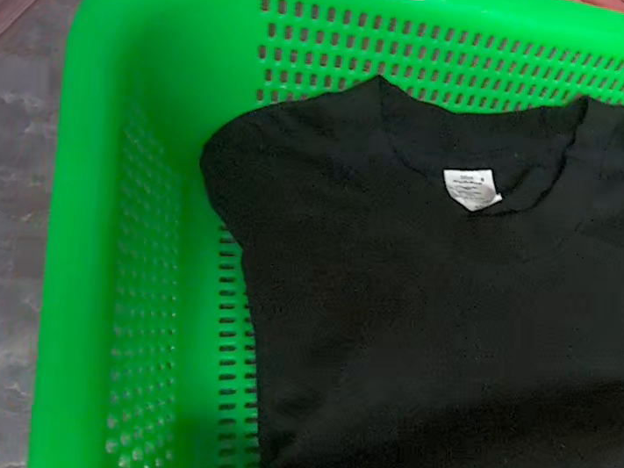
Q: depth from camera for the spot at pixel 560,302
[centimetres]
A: 31cm
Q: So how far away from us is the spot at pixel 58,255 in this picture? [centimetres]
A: 21cm
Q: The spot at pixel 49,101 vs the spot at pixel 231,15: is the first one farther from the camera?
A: yep
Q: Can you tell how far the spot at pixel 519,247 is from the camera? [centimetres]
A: 32cm
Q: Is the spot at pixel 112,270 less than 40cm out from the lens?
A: yep
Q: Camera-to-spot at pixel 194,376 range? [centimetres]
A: 29cm
